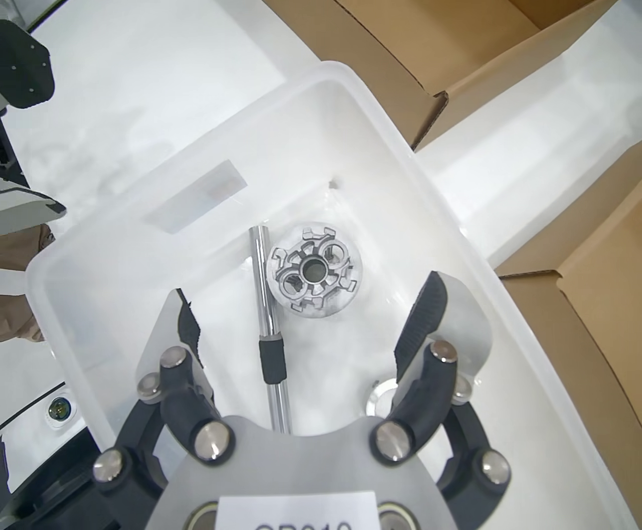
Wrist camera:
The spot at [414, 475] or the spot at [455, 342]: which one is nearer the camera? Return JSON.
Answer: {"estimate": "spot at [414, 475]"}
does the spot at [502, 67] sit further than 3.1 inches away from the lens
Return JSON.
Answer: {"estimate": true}
how about the spot at [238, 374], is it farther than 20 inches from the camera
Return JSON.
Answer: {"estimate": false}
How far is the spot at [182, 44] to the spot at [502, 67]? Use inches. Return JSON.
Answer: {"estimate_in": 11.5}
How far from the spot at [238, 374] is the spot at [516, 87]? Use inches. Return JSON.
Answer: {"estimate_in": 14.3}
